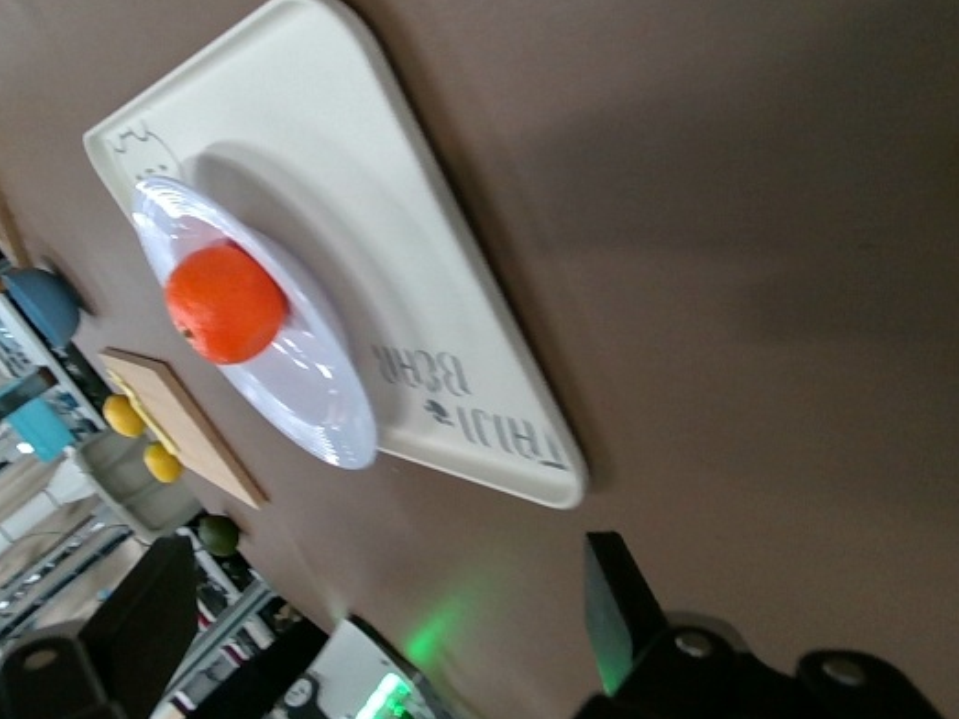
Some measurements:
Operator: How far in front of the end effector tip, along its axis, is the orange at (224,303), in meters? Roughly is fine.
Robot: Approx. 0.26 m
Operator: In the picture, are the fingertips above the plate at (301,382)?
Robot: No
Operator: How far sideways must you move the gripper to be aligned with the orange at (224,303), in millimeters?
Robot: 114 mm left
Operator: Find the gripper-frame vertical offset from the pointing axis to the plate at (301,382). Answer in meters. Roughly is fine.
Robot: 0.05 m down
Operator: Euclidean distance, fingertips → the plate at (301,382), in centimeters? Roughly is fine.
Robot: Approx. 37 cm
